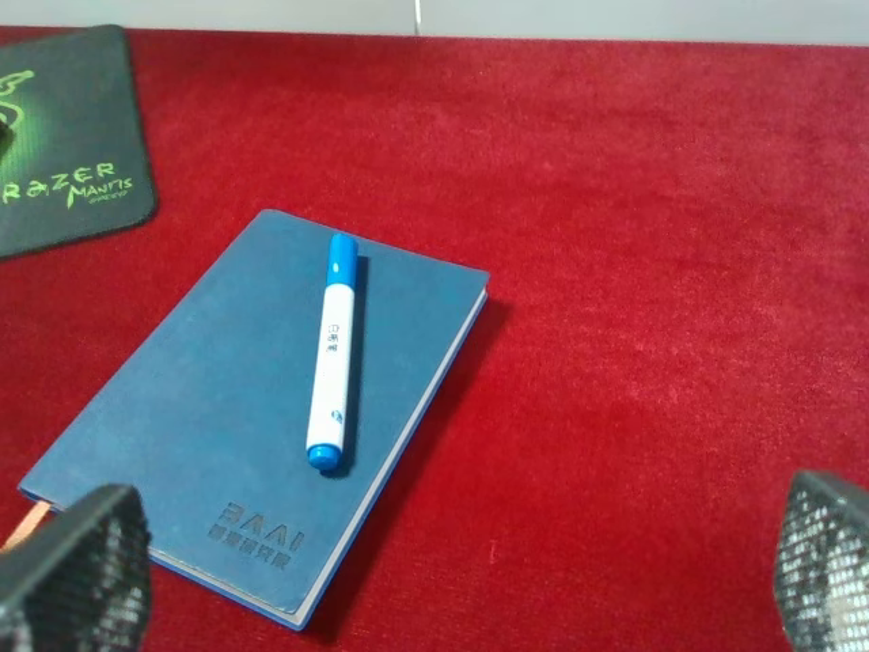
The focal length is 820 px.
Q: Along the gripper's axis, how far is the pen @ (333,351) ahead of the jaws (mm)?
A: 276
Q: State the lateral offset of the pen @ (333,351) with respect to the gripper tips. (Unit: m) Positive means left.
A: 0.05
